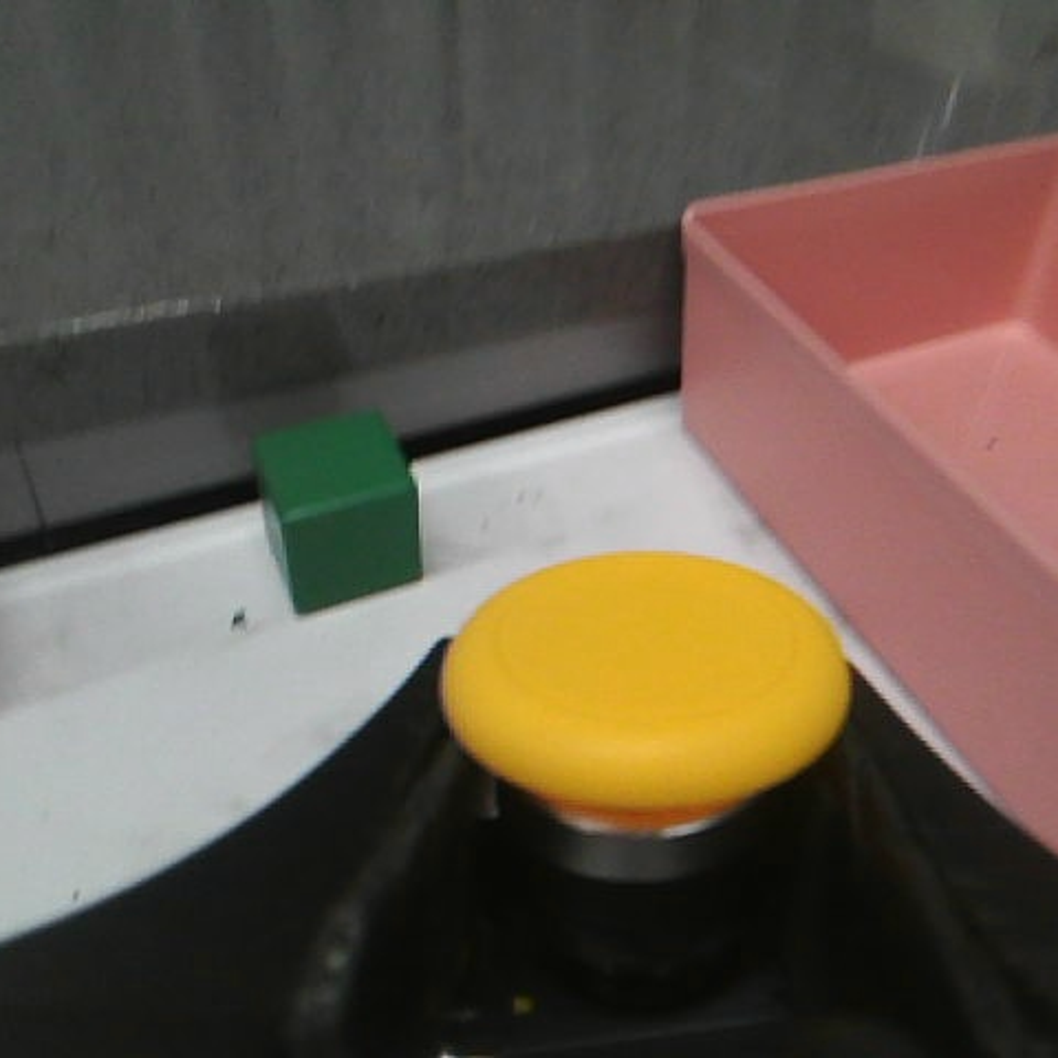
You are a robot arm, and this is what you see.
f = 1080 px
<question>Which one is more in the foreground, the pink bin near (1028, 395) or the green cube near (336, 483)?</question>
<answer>The green cube.</answer>
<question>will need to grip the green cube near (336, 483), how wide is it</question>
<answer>2.0 in.</answer>
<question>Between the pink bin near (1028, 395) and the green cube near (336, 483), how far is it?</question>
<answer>13.8 in.</answer>
